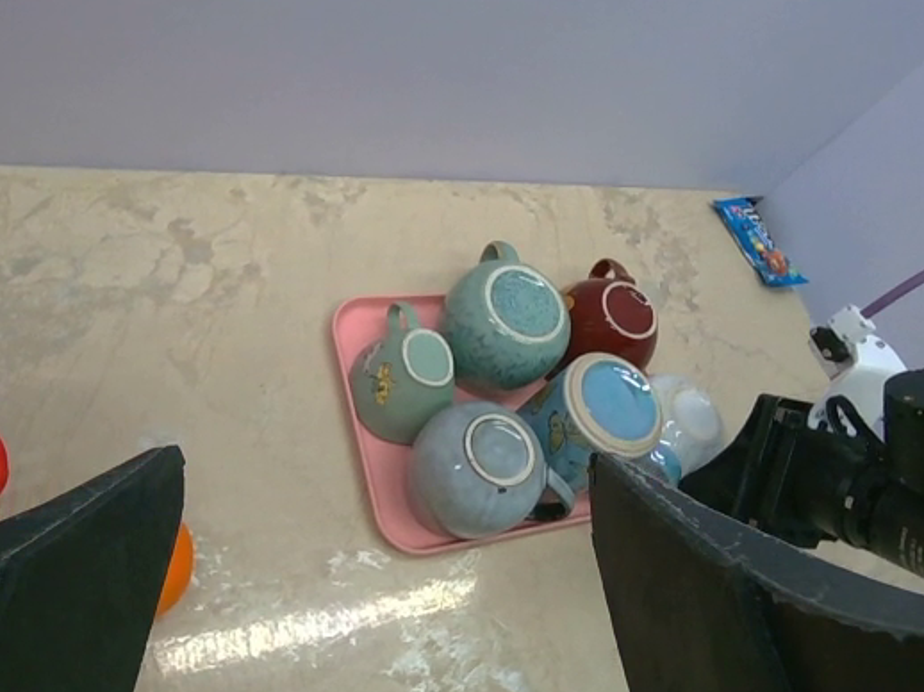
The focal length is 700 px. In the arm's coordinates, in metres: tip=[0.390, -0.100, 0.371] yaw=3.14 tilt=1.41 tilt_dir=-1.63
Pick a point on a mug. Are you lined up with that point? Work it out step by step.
Mug: at (404, 375)
Spot straight below the gripper: (212, 674)
Offset right in the picture ~ 0.103 m
Offset up in the picture ~ 0.201 m
Picture right, in the arm's axes = (cos(yaw), sin(yaw)) = (cos(3.14), sin(3.14)) = (-1.000, 0.002)
Picture up, in the arm's axes = (-sin(yaw), cos(yaw)) = (-0.002, -1.000)
Move = offset right * picture right + offset up * picture up = 0.103 * (-1.000, 0.002) + 0.201 * (-0.002, -1.000) = (-0.103, -0.201) m
New position = tip + move = (0.390, -0.100) + (-0.103, -0.201) = (0.287, -0.301) m
Length of the move = sqrt((-0.103)**2 + (-0.201)**2) = 0.226 m
Lined up (within 0.02 m)? 0.226 >= 0.02, so no
